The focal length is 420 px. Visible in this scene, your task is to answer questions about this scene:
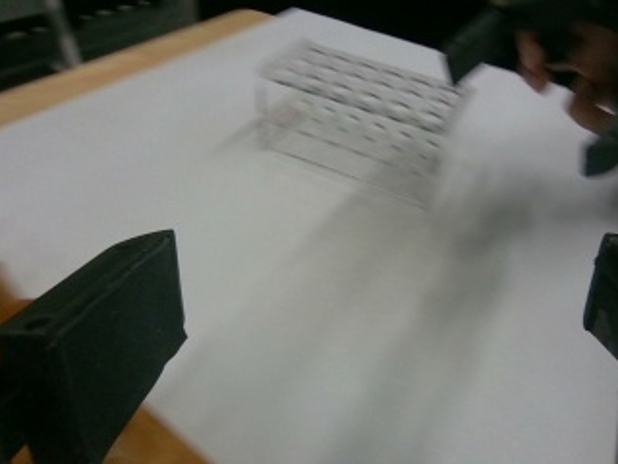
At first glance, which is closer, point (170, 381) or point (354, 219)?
point (170, 381)

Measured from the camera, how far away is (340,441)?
0.200 meters

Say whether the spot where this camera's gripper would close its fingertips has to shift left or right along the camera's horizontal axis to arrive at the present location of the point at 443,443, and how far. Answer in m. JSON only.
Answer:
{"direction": "right", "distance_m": 0.046}

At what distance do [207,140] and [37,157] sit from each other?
0.432 feet

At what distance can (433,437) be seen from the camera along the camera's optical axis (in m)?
0.201

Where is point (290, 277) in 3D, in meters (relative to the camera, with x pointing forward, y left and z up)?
(0.272, 0.011, -0.029)

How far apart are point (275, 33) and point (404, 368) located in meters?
0.490

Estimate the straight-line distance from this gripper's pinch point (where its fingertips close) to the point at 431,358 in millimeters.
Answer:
147

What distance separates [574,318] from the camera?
25.4 centimetres

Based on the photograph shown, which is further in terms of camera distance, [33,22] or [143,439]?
[33,22]

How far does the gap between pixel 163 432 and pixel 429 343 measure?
14.5cm

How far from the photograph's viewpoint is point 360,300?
260 millimetres

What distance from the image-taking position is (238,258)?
0.924ft

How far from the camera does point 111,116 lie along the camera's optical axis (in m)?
0.399

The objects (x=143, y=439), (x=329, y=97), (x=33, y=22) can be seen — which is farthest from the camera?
(x=33, y=22)

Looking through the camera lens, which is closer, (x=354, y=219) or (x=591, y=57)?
(x=591, y=57)

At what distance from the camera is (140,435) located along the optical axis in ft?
0.611

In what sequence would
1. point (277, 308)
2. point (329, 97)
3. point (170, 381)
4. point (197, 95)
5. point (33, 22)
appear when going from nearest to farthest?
1. point (170, 381)
2. point (277, 308)
3. point (329, 97)
4. point (197, 95)
5. point (33, 22)

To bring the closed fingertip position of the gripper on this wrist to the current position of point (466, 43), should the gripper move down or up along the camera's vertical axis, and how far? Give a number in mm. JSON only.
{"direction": "up", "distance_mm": 110}

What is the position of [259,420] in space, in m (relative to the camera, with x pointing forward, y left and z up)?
(0.206, 0.024, -0.092)

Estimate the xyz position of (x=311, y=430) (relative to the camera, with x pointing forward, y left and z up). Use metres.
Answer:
(0.204, -0.002, -0.096)

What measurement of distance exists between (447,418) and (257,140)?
276 mm

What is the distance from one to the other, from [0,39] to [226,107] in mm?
2030

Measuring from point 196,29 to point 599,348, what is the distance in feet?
2.026

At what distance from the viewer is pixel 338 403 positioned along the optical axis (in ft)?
0.699

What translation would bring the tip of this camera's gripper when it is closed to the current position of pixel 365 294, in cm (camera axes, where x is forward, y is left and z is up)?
(15.2, -1.7, -3.3)

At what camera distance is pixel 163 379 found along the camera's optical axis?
0.220 m
